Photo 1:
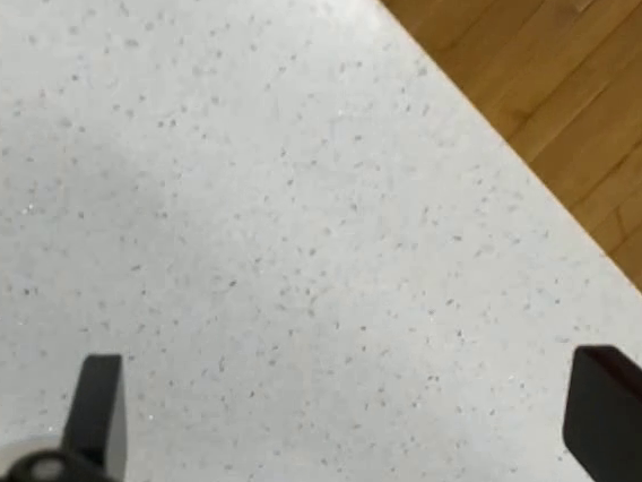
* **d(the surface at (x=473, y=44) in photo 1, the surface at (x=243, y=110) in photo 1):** 106.9 cm
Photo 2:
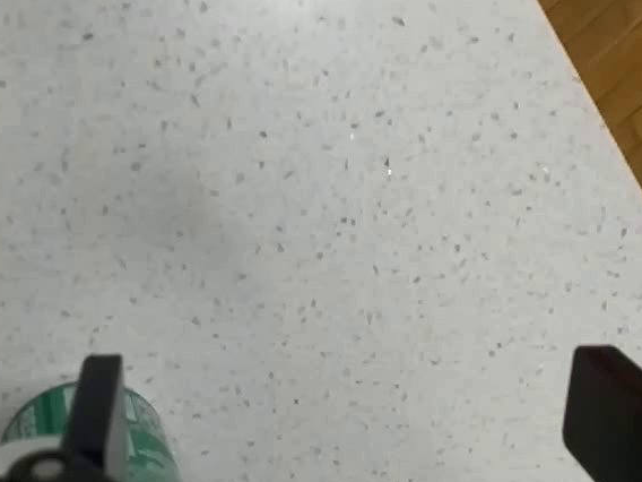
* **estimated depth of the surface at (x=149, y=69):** 25.1 cm
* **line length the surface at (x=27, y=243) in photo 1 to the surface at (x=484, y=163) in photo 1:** 18.8 cm
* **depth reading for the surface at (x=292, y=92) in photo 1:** 32.3 cm
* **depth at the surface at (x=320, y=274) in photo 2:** 29.4 cm
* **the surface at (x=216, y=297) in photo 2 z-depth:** 28.2 cm
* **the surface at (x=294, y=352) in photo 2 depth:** 30.0 cm
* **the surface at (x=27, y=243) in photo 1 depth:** 30.8 cm
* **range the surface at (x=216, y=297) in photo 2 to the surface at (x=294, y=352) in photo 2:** 3.8 cm
